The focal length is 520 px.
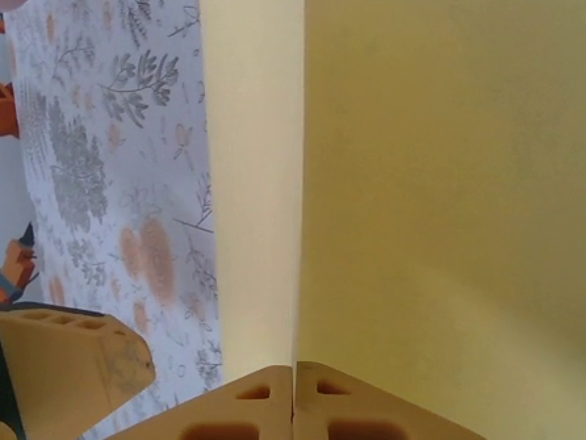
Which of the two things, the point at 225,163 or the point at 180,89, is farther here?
the point at 180,89

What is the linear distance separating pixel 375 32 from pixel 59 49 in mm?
306

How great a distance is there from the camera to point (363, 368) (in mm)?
147

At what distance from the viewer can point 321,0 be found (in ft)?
0.439

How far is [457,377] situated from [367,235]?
0.040m

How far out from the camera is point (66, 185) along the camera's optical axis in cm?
40.2

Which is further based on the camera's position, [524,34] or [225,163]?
[225,163]

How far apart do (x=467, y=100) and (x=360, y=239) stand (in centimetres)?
4.8

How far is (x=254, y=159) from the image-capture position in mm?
172

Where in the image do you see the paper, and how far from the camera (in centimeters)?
(499, 151), 10.1 centimeters

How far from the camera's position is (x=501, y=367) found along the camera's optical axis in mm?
110

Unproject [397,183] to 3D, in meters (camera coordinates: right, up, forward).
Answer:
(0.025, 0.009, 0.124)

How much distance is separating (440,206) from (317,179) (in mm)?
43

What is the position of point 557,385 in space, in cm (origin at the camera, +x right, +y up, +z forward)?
(5.1, -3.2, 10.0)

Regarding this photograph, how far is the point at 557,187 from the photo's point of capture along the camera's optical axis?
3.66 inches

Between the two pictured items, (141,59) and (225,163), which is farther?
(141,59)

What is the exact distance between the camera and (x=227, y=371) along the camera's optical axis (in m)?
0.217

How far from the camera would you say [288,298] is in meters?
0.169
